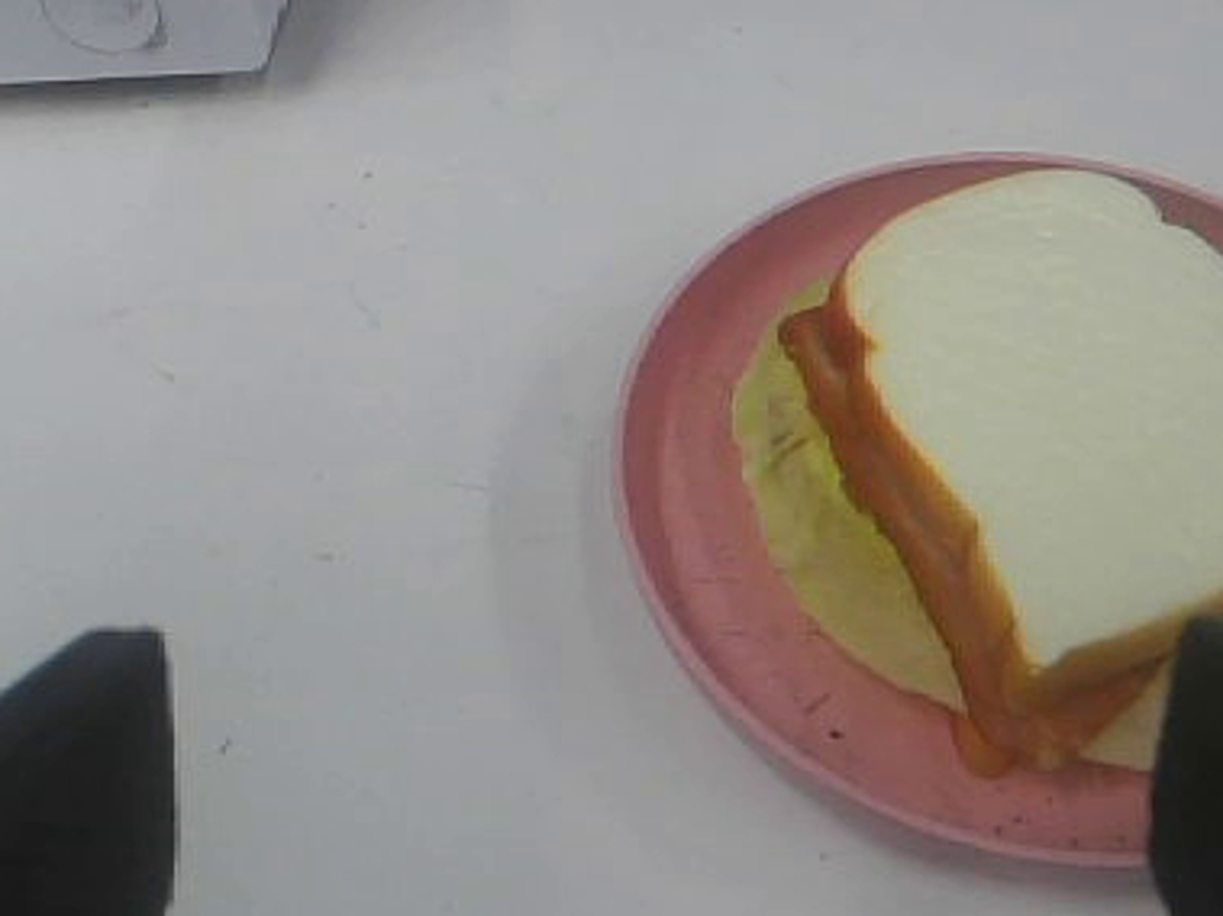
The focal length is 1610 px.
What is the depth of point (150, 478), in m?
0.438
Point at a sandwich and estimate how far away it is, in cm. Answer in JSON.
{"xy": [1076, 433], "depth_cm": 37.2}
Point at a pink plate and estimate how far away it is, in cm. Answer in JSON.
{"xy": [869, 740], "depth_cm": 37.0}
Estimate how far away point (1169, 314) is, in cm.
39.6
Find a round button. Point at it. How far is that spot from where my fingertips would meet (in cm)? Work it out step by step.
Where the fingertips would meet: at (665, 738), depth ≈ 12.0 cm
Round button: at (101, 4), depth ≈ 50.2 cm
Ahead = object depth - fingertip depth = 50.2 - 12.0 = 38.2 cm
Right of the fingertips ≈ -17.4 cm
Down from the fingertips ≈ -12.9 cm
Distance = √(ahead² + right² + down²) = √(38.2² + (-17.4)² + (-12.9)²) = 43.9 cm
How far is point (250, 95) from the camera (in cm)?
54.2
